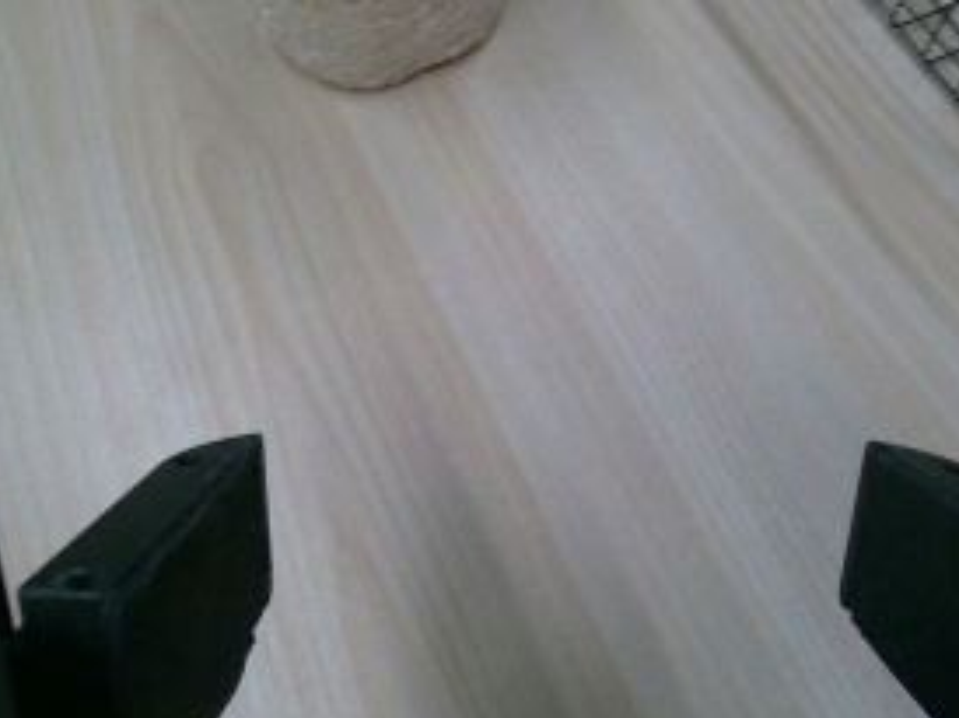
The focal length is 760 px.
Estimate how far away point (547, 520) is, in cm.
15.9
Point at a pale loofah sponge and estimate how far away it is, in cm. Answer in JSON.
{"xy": [355, 43], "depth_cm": 18.6}
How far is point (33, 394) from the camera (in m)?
0.173
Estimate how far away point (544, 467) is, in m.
0.162
